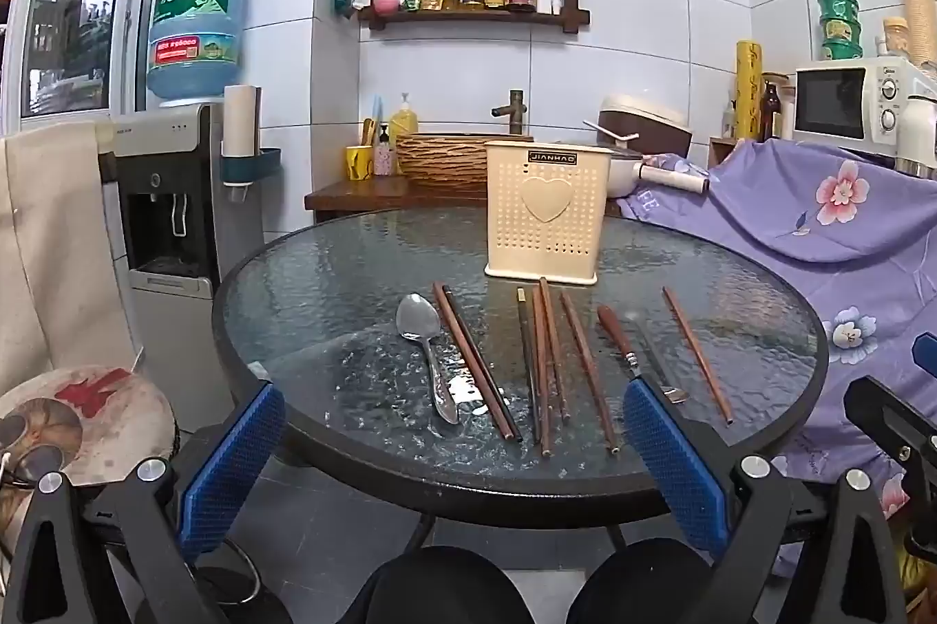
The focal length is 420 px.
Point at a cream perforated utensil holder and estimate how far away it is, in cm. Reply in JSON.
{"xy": [546, 216], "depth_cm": 46.0}
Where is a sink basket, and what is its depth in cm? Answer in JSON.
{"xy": [448, 158], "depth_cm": 100.4}
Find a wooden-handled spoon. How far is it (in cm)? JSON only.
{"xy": [617, 337], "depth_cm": 33.7}
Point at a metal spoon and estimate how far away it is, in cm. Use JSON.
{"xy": [423, 336], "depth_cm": 35.1}
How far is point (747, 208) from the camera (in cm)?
84.9
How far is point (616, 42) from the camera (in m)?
1.249
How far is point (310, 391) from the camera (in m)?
0.273
